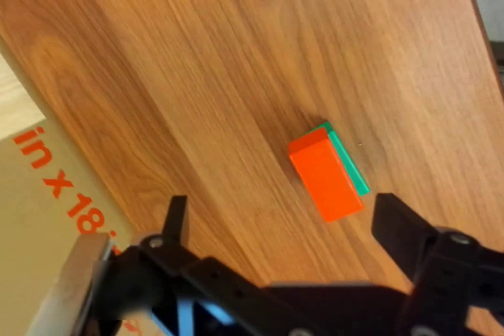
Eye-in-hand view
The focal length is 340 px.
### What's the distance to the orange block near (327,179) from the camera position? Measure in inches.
10.5 in

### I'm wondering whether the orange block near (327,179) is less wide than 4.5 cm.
yes

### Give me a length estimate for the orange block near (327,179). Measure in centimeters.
7.2 cm

